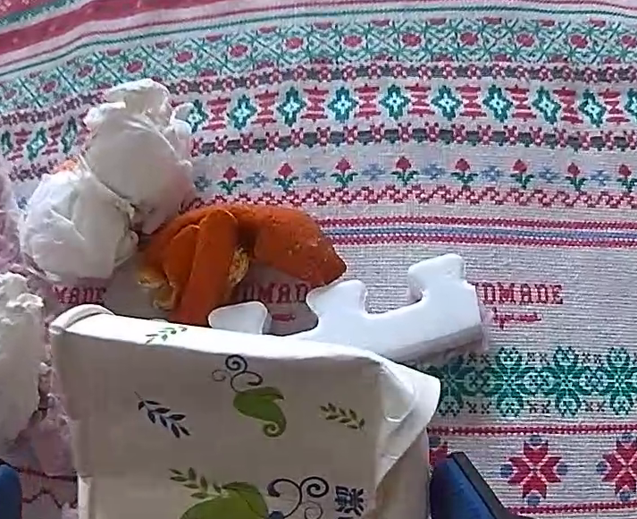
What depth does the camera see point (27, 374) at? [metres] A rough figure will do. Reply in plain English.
In this image, the depth of point (27, 374) is roughly 0.12 m.
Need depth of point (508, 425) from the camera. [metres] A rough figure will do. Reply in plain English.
The estimated depth of point (508, 425) from the camera is 0.14 m.
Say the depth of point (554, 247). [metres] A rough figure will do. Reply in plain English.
Along the camera's viewing axis, point (554, 247) is 0.16 m out.
